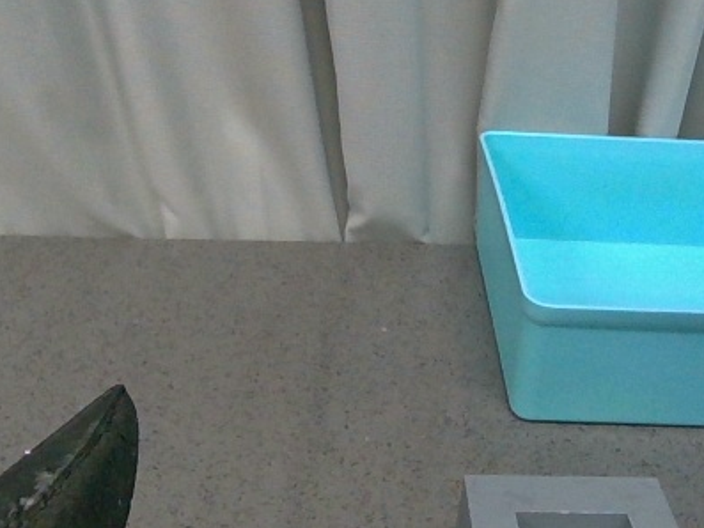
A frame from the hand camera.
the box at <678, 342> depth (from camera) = 40.5cm.
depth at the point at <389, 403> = 46.8cm.
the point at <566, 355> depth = 41.4cm.
